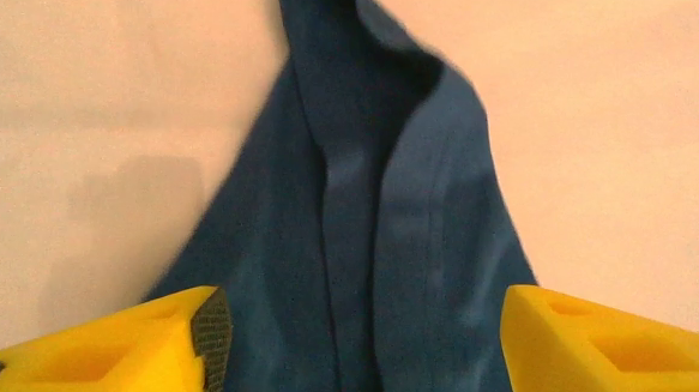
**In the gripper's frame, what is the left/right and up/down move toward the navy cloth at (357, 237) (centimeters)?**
0.2 centimeters left, 2.0 centimeters down

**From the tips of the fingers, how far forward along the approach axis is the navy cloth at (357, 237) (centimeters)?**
4.9 centimeters

